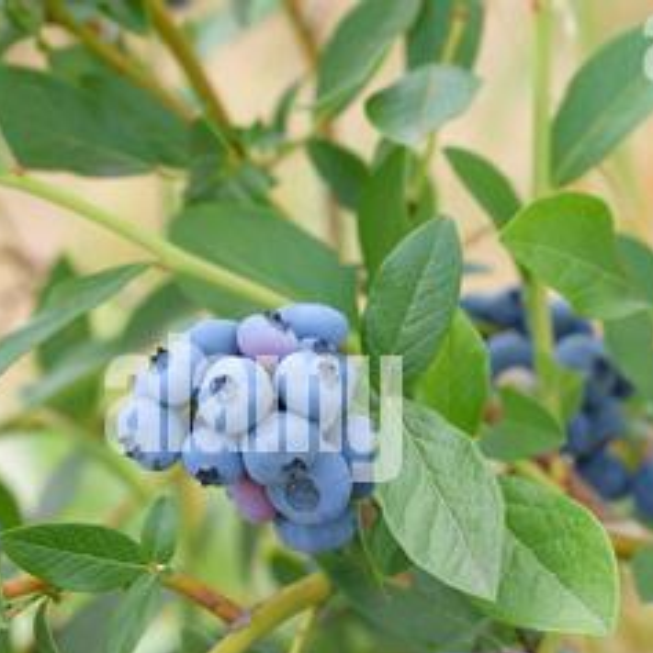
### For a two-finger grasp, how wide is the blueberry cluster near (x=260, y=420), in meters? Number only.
0.046

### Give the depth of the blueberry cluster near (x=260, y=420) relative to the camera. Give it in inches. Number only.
22.6

